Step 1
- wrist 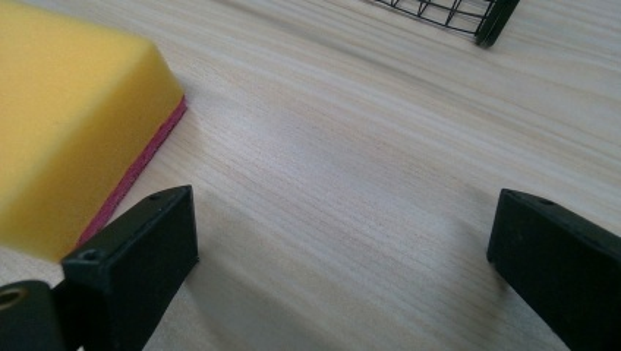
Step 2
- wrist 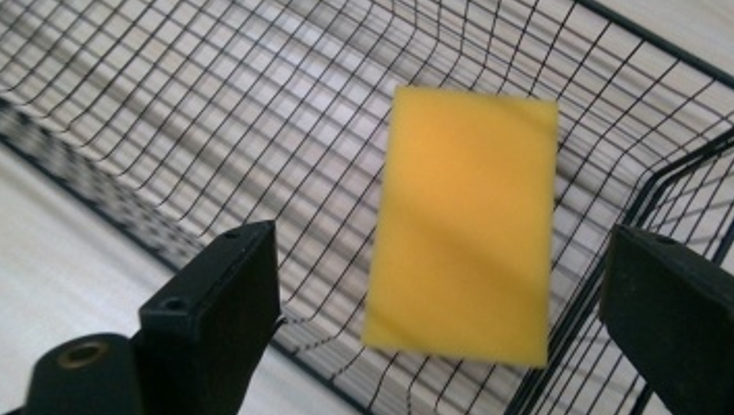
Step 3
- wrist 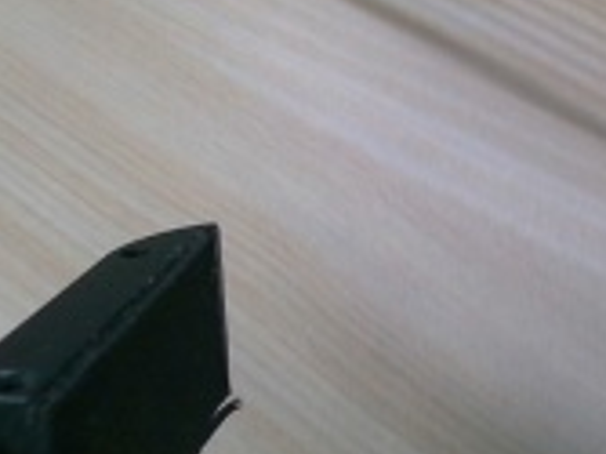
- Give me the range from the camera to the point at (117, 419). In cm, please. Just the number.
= 7.4
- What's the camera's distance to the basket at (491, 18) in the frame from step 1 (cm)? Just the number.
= 12.8
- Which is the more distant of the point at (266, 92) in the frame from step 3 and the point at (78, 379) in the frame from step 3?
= point at (266, 92) in the frame from step 3
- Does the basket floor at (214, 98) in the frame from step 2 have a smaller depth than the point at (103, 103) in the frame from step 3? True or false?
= false
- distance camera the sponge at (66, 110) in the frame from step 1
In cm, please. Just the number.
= 8.5
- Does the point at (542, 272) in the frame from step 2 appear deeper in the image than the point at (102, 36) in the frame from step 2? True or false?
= false
